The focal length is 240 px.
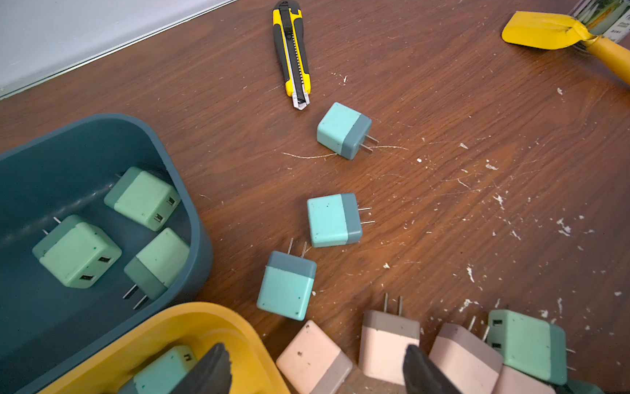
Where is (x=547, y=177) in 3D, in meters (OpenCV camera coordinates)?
(0.259, -0.020, 0.277)

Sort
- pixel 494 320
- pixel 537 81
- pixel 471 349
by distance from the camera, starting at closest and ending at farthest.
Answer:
pixel 471 349, pixel 494 320, pixel 537 81

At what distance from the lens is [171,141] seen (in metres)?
0.274

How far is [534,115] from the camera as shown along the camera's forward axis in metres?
0.310

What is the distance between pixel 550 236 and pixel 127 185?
415 mm

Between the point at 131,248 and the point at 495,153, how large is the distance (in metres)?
0.395

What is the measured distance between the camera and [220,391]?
0.079m

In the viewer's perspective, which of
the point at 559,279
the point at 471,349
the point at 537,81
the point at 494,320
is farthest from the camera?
the point at 537,81

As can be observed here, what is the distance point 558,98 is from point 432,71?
15.9cm

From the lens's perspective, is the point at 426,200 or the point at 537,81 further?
the point at 537,81

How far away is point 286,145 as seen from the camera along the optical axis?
0.276 metres

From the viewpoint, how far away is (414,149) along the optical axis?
282mm

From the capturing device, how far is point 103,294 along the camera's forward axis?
0.210m

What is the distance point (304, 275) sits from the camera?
197 mm

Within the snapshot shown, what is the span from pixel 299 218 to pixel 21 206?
0.245 m

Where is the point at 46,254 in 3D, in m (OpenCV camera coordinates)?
(-0.221, 0.044, 0.196)

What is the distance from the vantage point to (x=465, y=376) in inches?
6.87

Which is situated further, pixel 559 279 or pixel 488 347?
pixel 559 279

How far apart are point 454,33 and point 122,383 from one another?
1.717 feet

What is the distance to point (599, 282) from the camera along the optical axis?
23.5cm

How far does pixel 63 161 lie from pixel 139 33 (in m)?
0.222

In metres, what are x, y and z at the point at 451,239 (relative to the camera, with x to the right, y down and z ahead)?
(0.136, 0.040, 0.243)

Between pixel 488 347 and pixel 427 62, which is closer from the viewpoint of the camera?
pixel 488 347
